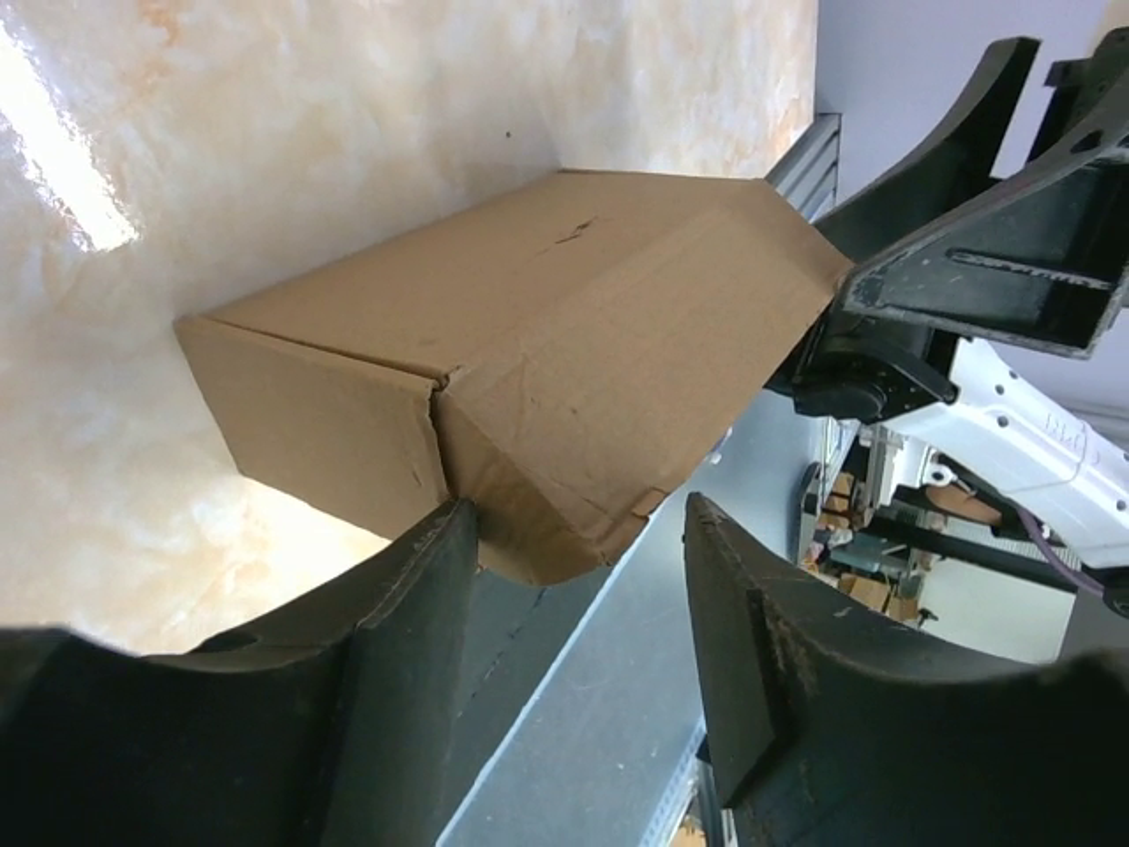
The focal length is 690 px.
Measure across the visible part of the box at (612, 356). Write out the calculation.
Actual size: about 20.3 cm
Endpoints: (278, 488), (847, 264)
Size in the image = sqrt((847 - 278)^2 + (488 - 264)^2) = 612 px
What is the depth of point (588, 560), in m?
0.134
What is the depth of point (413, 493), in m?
0.156
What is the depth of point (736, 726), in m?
0.094
